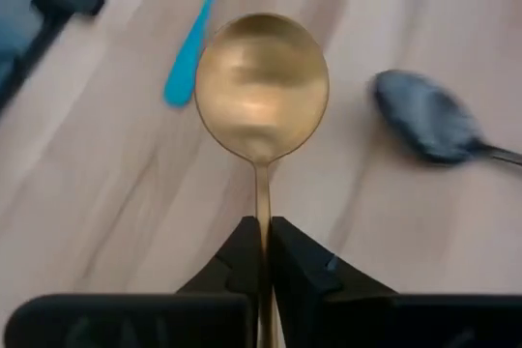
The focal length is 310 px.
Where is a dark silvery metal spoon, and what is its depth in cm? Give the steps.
Pixel: (424, 114)
Edges: (428, 161), (467, 110)
Apparent span = √((467 - 428)² + (161 - 110)²) = 64 px
Real span ≈ 3.3 cm
Distance from the camera = focal length · real span / apparent span = 310 · 3.3 / 64 = 16.0 cm
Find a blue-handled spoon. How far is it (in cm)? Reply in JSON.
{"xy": [182, 77], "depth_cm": 19.6}
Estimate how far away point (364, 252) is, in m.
0.154
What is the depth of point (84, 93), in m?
0.206
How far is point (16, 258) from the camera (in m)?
0.174
